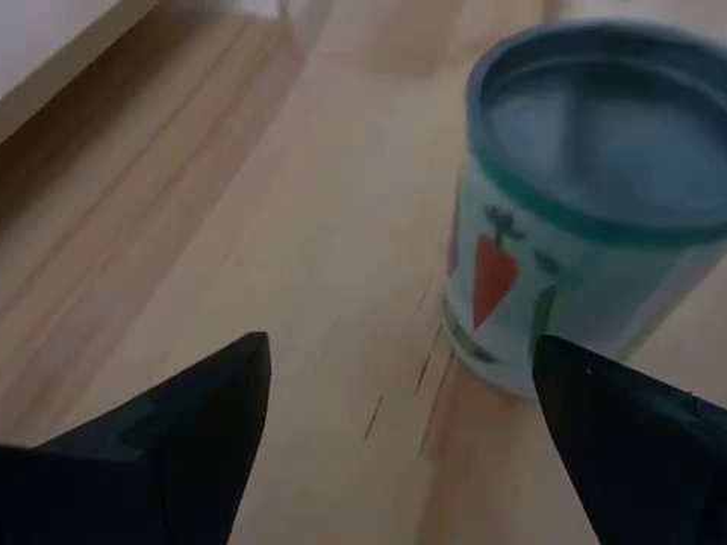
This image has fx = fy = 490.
Of the point at 417,71 and the point at 464,341, the one farther from the camera is the point at 417,71.
The point at 388,94 sits twenty-four centimetres from the camera.
The distance between the lens and the point at 538,262 is ten centimetres.
In camera coordinates, the point at 268,439 has a depth of fifteen centimetres.
Of the point at 308,358 and the point at 87,180, the one with the larger depth is the point at 87,180.
The point at 268,439 and the point at 538,262 are ten centimetres apart.
The segment joining the point at 87,180 and the point at 417,71 has a length of seventeen centimetres.
